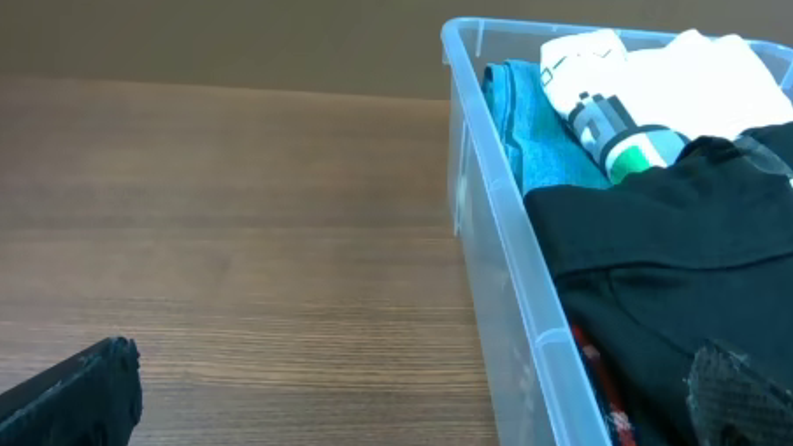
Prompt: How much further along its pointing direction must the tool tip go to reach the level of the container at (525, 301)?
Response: 67 mm

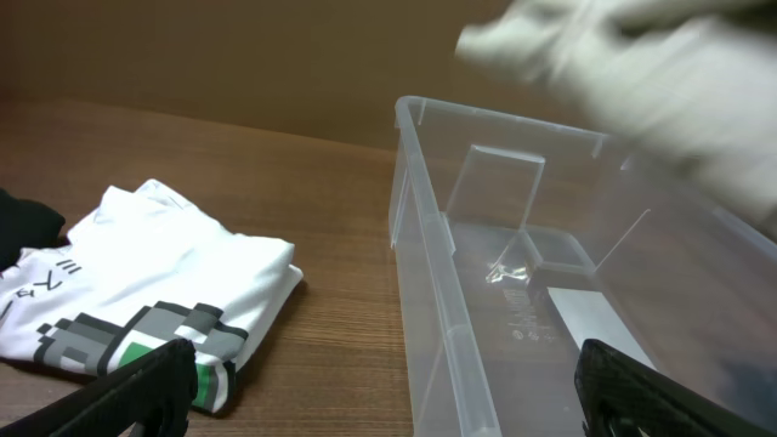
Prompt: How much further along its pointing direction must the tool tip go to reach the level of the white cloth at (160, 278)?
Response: 151 mm

